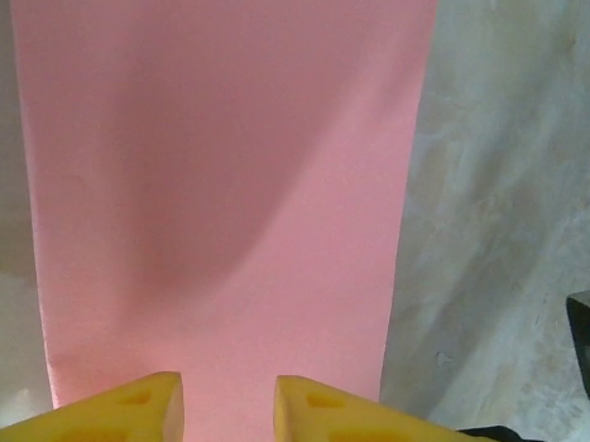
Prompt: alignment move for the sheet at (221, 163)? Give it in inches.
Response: 0.1 to the left, then 1.3 up

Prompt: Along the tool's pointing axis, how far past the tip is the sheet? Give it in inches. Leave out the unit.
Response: 1.6

